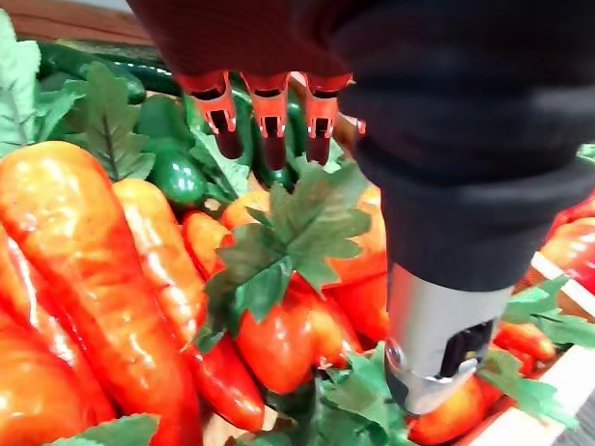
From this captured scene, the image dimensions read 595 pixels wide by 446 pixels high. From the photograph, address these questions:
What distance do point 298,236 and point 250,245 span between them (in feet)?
0.078

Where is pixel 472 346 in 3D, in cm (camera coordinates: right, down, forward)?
(4.4, 3.1, 7.2)

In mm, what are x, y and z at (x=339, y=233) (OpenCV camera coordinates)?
(17, 4, 114)

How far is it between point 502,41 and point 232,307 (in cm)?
12.7

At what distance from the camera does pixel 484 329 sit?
0.231 feet

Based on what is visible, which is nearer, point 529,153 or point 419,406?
point 529,153

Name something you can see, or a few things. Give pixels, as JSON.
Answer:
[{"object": "carrots", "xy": [74, 274]}]

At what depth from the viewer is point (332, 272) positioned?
0.450 ft

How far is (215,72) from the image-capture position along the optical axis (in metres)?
0.094

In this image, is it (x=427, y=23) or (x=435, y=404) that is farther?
(x=435, y=404)

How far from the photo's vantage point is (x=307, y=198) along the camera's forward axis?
123 mm

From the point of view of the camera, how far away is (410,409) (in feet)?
0.306

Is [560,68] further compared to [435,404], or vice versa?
[435,404]

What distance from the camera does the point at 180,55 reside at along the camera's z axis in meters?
0.082

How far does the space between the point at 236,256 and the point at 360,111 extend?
96 mm

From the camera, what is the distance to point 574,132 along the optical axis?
0.160ft

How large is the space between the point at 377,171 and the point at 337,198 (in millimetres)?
52

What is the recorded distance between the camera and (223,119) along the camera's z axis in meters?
0.131
